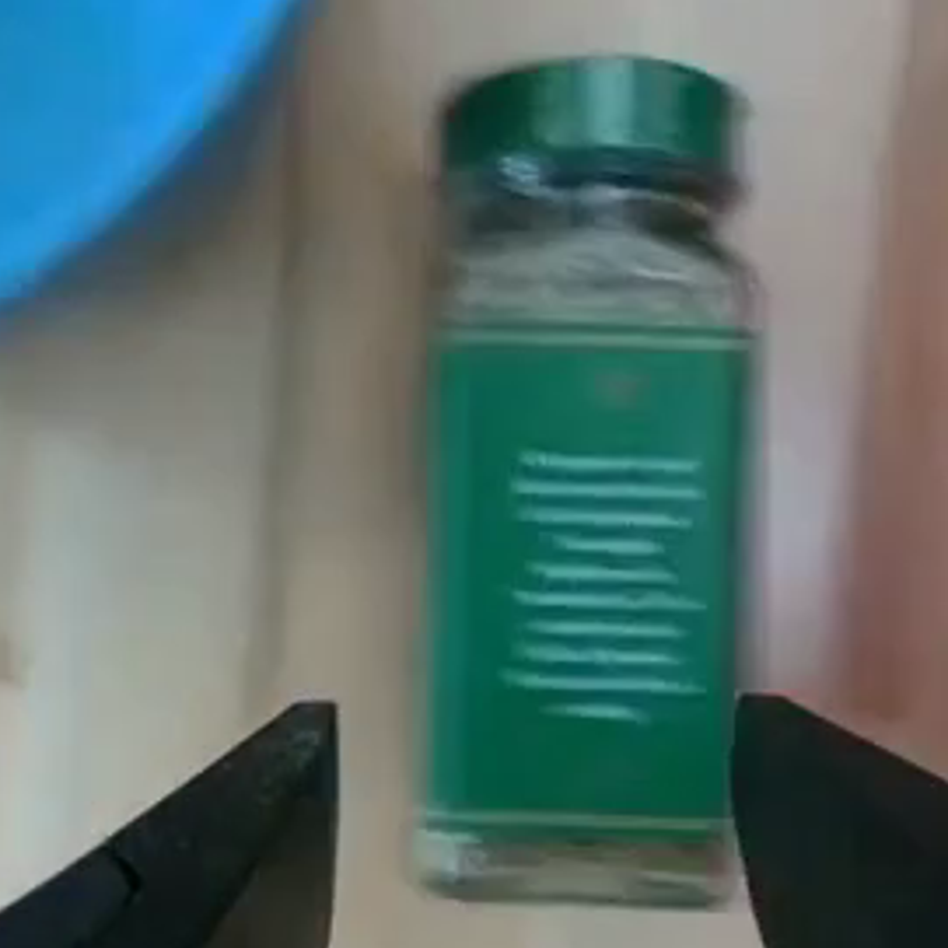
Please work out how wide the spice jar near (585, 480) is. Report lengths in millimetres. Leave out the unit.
39
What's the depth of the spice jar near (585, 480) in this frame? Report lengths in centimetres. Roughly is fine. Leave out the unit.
14
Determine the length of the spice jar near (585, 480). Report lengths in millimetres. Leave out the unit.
104
